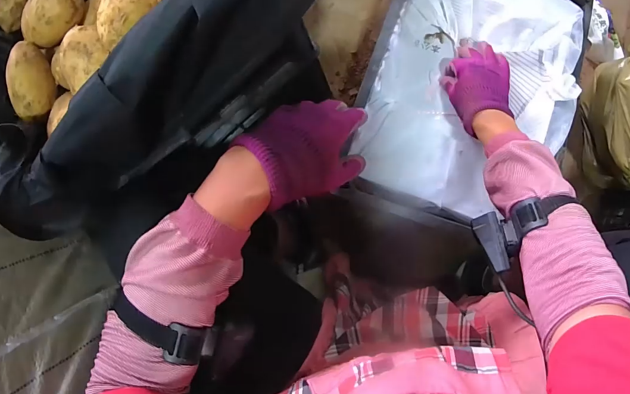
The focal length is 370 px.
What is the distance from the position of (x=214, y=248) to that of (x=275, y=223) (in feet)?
0.96

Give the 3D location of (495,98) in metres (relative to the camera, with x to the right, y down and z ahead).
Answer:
(0.233, -0.130, 0.425)

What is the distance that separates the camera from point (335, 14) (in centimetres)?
76.0

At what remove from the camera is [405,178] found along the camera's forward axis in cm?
52.8

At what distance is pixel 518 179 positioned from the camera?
1.135ft

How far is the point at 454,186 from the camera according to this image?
508 millimetres

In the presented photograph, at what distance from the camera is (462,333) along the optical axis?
431 millimetres

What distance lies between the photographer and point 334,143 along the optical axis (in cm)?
32.1

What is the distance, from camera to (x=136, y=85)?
0.814 feet

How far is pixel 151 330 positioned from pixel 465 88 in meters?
0.45

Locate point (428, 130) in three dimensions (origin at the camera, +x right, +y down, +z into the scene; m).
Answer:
(0.169, -0.100, 0.525)

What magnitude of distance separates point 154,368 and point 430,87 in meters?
0.52

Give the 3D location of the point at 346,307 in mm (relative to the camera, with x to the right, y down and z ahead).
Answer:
(38, 147, 472)

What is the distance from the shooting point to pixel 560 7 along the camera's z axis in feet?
1.43

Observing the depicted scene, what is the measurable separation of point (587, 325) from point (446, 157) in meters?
0.35

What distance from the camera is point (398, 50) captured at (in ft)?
1.75
